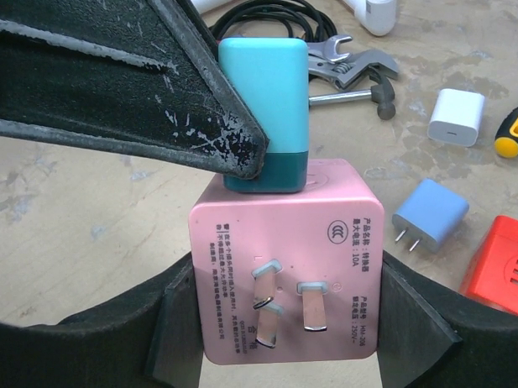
Operator: Who's closer to the camera, the pink cube socket or the blue charger at pixel (428, 216)?
[1] the pink cube socket [2] the blue charger
Robot: [1] the pink cube socket
